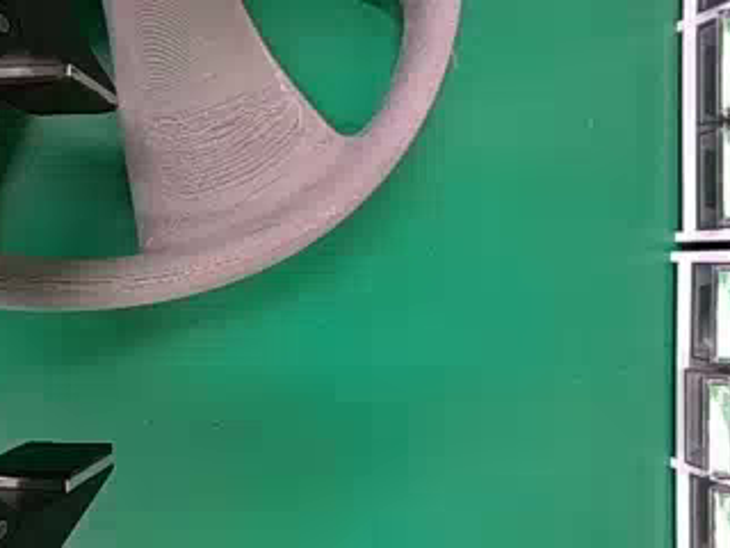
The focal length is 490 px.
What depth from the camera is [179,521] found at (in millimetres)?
267

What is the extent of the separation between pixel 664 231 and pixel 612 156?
3.14 inches

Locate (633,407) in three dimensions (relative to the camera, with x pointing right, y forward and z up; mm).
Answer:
(197, 368, -99)

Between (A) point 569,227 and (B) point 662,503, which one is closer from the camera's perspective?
(A) point 569,227

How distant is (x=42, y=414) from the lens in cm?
24.5

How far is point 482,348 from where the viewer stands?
323 mm

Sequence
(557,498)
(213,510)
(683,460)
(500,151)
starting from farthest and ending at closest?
(683,460) → (557,498) → (500,151) → (213,510)

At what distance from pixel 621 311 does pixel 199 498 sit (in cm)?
30.6

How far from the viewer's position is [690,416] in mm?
371

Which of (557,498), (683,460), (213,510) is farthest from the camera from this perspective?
(683,460)

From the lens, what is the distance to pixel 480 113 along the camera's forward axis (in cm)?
31.4

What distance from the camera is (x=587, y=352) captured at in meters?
0.35

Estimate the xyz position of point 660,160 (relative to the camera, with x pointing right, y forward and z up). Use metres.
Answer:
(0.220, 0.374, 0.084)

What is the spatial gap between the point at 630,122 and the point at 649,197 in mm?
57

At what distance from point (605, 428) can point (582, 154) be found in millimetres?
195

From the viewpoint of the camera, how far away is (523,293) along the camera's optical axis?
1.080ft

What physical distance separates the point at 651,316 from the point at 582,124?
0.15m

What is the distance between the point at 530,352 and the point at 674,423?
0.15 metres

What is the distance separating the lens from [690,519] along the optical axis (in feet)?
1.24

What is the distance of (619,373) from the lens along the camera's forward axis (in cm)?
35.9

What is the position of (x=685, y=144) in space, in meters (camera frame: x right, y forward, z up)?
(0.242, 0.379, 0.098)

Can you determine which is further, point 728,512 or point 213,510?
point 728,512

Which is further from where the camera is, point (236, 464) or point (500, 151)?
point (500, 151)
